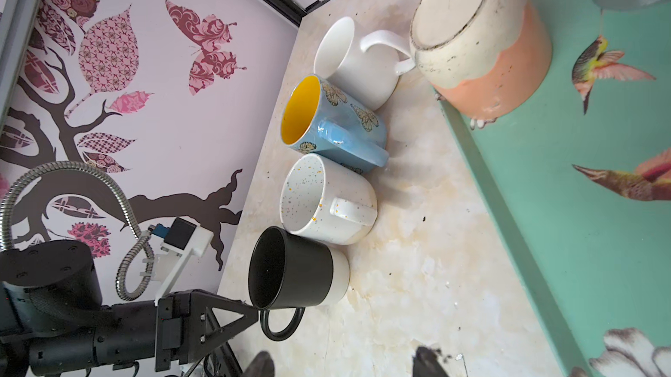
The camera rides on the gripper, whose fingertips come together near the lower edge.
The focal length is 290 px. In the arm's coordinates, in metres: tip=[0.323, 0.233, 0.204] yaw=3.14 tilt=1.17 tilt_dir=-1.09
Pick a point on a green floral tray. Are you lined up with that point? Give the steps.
Green floral tray: at (587, 245)
Spot straight below the gripper: (533, 361)
Offset right in the picture ≈ 0.056 m
Offset up in the picture ≈ 0.066 m
Picture right, in the arm's axes = (cos(yaw), sin(yaw)) = (cos(3.14), sin(3.14)) = (-1.000, 0.002)
Picture up, in the arm's axes = (-sin(yaw), cos(yaw)) = (-0.002, -1.000)
Move = offset right × picture right + offset up × picture up = 0.056 × (-1.000, 0.002) + 0.066 × (-0.002, -1.000) = (-0.056, -0.066) m
Target = tip + move = (0.323, 0.233) + (-0.056, -0.066) = (0.267, 0.167) m
Length of the move = √((-0.056)² + (-0.066)²) = 0.087 m
Lined up (within 0.02 m)? 0.087 ≥ 0.02, so no
